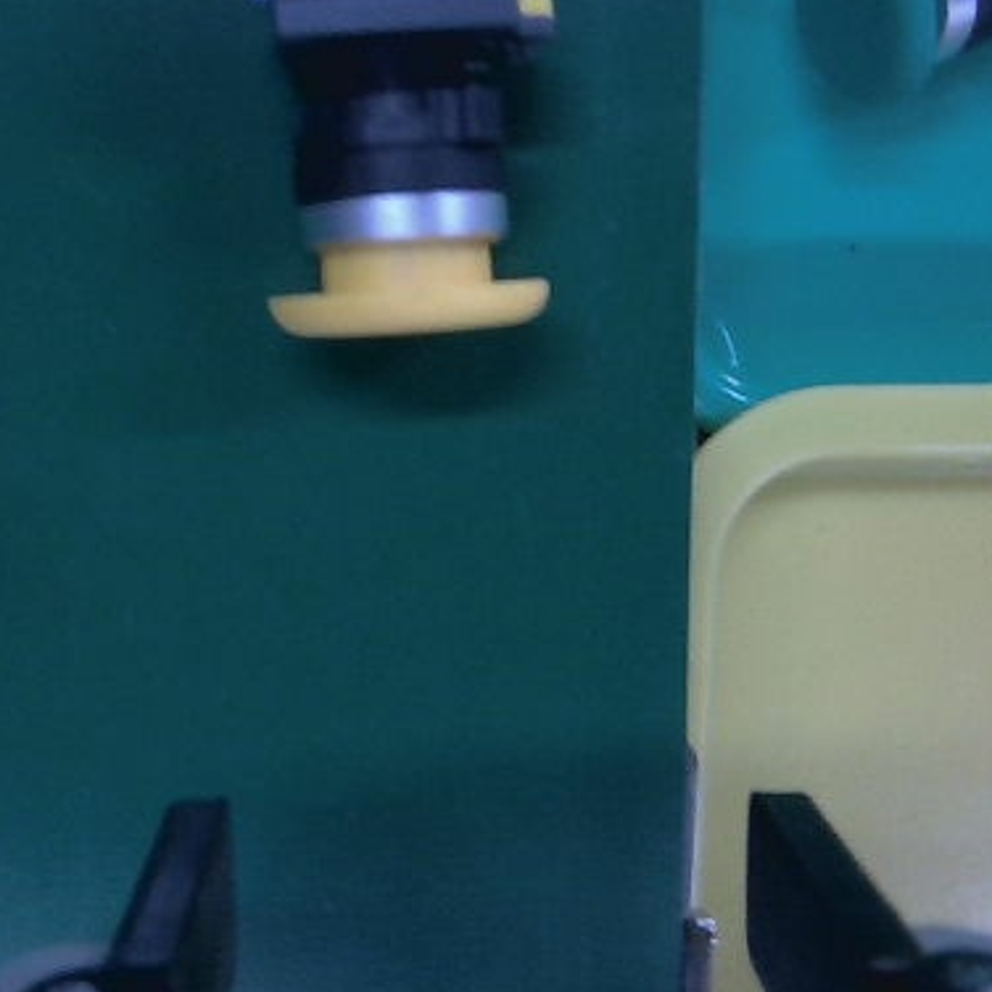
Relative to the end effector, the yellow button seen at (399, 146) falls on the left.
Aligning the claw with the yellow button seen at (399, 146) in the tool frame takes 11 mm left and 92 mm up.
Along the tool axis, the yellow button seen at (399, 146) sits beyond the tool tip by 10 mm.
